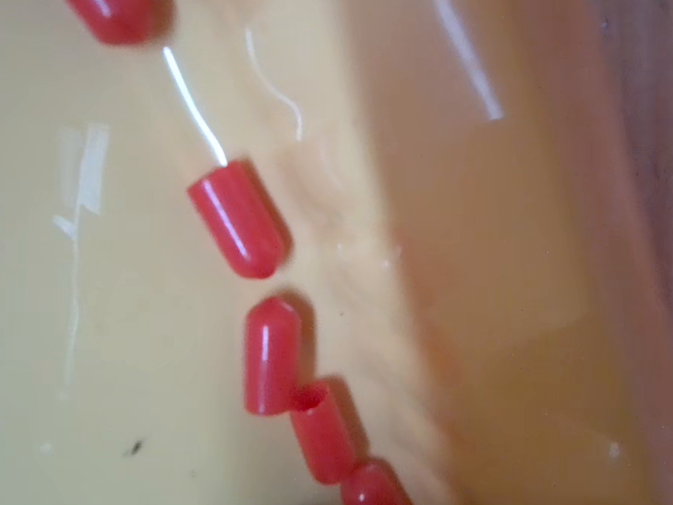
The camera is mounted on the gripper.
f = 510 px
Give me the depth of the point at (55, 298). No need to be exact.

8 cm

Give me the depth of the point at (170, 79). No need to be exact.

8 cm

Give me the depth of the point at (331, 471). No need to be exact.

10 cm

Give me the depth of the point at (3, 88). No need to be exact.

8 cm

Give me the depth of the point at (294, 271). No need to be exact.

9 cm

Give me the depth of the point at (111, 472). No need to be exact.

9 cm

